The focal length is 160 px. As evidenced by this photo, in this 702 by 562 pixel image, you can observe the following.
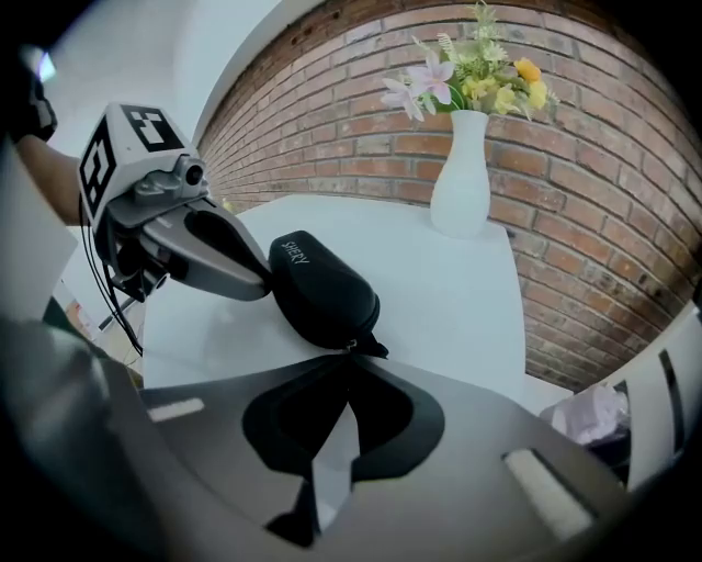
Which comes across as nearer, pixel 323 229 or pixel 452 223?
pixel 452 223

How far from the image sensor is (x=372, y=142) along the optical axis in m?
0.386

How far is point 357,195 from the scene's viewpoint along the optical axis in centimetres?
51.8

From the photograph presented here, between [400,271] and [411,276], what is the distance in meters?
0.015

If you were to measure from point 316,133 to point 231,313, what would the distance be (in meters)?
0.609

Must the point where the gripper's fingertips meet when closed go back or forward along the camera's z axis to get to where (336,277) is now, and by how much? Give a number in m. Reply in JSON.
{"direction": "forward", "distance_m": 0.027}

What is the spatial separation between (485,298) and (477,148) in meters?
0.218

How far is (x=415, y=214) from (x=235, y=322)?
39.4cm

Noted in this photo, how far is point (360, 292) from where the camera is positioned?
0.413 ft

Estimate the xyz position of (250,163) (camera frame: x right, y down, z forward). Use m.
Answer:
(-0.608, -0.673, 0.793)

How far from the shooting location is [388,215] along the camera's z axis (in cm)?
36.6

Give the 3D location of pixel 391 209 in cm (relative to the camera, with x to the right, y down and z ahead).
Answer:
(10.0, -16.9, 40.1)

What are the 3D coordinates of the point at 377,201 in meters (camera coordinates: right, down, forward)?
(0.077, -0.220, 0.468)

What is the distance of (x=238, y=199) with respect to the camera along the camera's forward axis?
3.882ft

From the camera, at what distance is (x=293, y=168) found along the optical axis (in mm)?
620

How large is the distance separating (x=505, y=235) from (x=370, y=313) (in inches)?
13.76

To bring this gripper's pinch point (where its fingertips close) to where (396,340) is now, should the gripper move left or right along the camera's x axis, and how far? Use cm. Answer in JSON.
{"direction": "right", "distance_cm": 4.6}

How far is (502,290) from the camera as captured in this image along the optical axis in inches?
6.30

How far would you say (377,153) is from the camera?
1.302 ft

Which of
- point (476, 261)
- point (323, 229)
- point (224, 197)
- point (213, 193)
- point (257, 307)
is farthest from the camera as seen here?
point (213, 193)

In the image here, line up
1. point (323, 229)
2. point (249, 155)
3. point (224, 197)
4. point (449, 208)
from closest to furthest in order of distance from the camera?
1. point (449, 208)
2. point (323, 229)
3. point (249, 155)
4. point (224, 197)

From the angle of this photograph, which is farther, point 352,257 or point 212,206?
point 352,257

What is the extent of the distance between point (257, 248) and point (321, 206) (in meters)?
0.370

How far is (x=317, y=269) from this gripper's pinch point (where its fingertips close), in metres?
0.069

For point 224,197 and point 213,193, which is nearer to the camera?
point 224,197

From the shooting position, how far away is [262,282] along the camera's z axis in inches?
4.83

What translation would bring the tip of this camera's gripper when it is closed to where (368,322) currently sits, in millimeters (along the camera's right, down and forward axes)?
(19, -18, 12)
